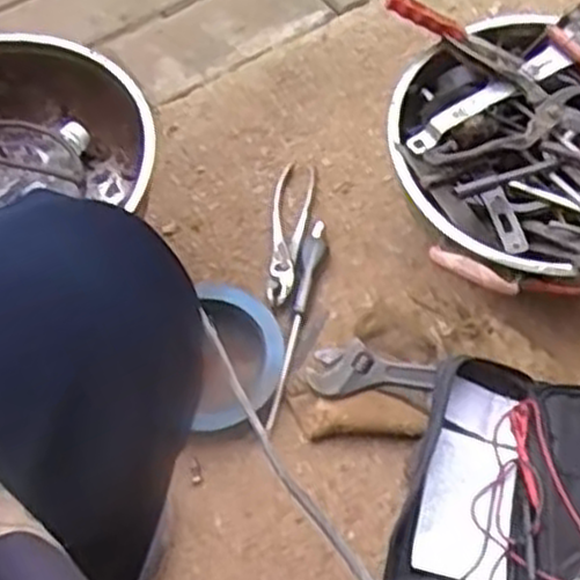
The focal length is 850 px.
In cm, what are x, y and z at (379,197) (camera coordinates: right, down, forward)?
(10.9, -11.4, 103.5)

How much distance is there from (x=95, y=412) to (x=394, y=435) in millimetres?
478

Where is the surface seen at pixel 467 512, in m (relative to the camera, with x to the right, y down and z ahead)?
(0.165, 0.206, 0.809)

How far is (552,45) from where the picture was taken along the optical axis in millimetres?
927

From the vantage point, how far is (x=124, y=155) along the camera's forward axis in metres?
0.960

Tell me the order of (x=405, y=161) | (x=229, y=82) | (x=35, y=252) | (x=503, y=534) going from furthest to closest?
(x=229, y=82) > (x=405, y=161) > (x=503, y=534) > (x=35, y=252)

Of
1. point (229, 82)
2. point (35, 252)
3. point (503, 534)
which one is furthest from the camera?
point (229, 82)

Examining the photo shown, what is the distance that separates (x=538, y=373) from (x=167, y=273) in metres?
0.572

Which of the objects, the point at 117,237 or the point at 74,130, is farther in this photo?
the point at 74,130

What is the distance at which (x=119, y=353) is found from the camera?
43.0 cm

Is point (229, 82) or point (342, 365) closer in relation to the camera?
point (342, 365)

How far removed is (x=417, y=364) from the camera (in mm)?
882

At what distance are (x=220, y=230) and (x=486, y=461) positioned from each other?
1.313 feet

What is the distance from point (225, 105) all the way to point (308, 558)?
59.1 cm

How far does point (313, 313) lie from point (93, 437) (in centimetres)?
52.3

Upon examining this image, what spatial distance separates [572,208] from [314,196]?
309 mm

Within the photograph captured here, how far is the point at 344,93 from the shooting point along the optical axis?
43.93 inches

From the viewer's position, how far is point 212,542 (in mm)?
820

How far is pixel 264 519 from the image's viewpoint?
2.722 feet

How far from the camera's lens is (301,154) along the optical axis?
1065 millimetres

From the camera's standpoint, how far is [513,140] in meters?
0.877

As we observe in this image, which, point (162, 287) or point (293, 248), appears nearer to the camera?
point (162, 287)

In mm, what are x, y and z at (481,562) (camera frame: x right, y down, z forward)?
(172, 245, 789)
